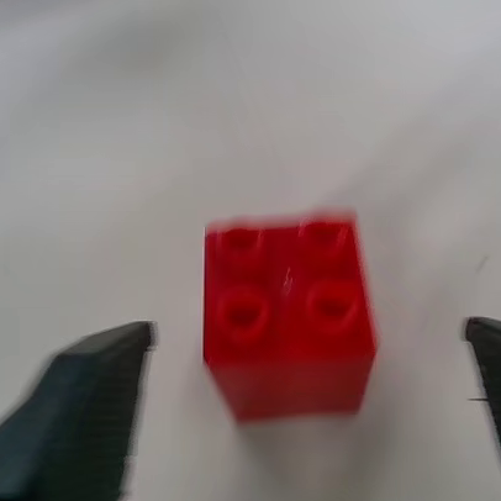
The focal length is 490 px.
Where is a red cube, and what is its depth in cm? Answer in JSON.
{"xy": [290, 316], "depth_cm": 9.9}
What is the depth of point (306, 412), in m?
0.119
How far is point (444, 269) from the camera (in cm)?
13.9
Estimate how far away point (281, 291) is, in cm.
10.3
